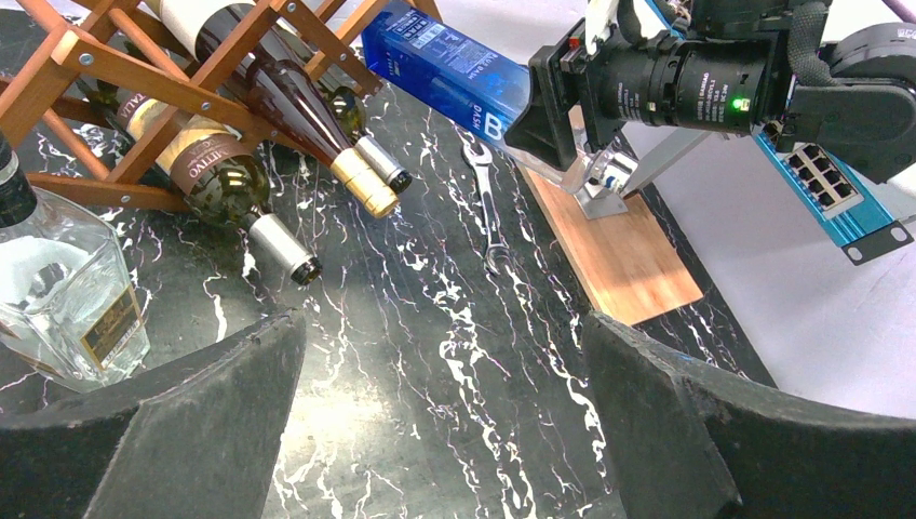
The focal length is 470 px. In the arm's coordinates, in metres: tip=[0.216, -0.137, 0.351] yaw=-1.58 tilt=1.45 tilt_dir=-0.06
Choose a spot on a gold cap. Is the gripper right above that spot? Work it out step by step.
Gold cap: at (351, 168)
Where the gripper would land: (294, 471)
Error right in the image ≈ -0.011 m, ignoring height (the point only appears right of the landing spot because of the viewpoint)
Error up in the image ≈ 0.227 m
Image right, in the arm's axes = (cos(yaw), sin(yaw)) = (cos(-1.58), sin(-1.58)) = (-0.009, -1.000)
Image up, in the arm's axes = (-sin(yaw), cos(yaw)) = (1.000, -0.009)
Move = error right * image right + error up * image up = -0.011 * (-0.009, -1.000) + 0.227 * (1.000, -0.009) = (0.227, 0.009) m
Goal = tip + move = (0.216, -0.137) + (0.227, 0.009) = (0.443, -0.128) m
Distance to move = sqrt(0.227^2 + 0.009^2) = 0.227 m
Lined up (within 0.02 m)? 0.227 >= 0.02, so no
